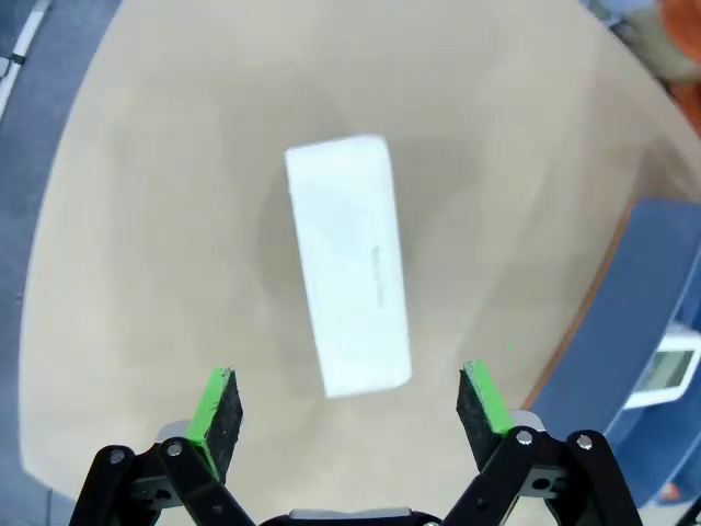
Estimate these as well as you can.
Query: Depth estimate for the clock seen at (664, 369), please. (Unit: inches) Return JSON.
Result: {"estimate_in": 10.4}
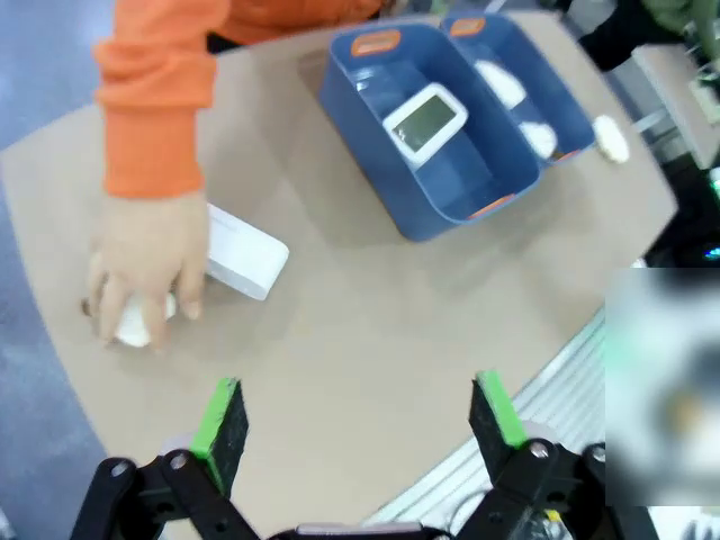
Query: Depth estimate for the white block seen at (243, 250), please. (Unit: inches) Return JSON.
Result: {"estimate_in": 14.3}
